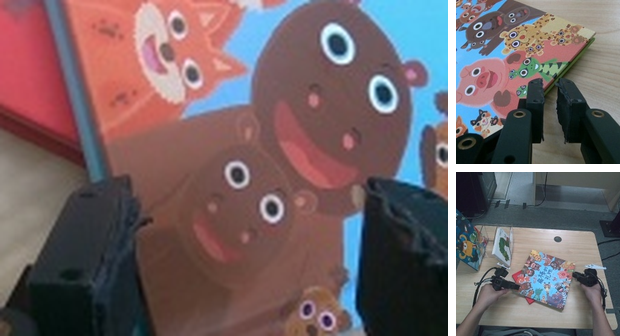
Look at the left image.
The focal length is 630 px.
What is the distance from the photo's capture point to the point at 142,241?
0.104 m

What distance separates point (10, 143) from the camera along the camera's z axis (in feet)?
0.394

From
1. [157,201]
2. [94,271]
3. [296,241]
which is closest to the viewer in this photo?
[94,271]

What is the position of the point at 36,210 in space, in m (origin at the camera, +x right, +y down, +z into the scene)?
(-0.037, 0.008, 0.120)

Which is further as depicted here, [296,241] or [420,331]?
[296,241]

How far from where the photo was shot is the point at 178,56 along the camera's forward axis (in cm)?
11.6

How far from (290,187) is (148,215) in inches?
1.40

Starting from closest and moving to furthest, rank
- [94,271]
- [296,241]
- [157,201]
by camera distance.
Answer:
[94,271], [157,201], [296,241]

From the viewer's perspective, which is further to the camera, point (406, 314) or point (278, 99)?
point (278, 99)

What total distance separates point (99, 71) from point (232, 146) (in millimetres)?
29

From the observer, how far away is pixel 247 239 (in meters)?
0.119

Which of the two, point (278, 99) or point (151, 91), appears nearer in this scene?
point (151, 91)

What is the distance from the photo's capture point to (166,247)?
10.6 cm

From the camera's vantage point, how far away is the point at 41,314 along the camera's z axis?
0.069 meters

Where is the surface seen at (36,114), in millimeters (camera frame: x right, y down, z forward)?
(-34, -10, 112)

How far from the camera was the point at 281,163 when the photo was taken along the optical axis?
12.8cm

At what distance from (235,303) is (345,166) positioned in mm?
44

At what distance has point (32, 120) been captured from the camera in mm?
112

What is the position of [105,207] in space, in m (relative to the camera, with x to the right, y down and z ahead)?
(-0.017, 0.006, 0.087)

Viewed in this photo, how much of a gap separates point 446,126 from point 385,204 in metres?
0.084

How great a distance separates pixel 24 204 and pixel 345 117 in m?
0.073

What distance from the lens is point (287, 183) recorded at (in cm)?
12.9

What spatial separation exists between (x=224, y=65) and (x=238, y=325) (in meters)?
0.049
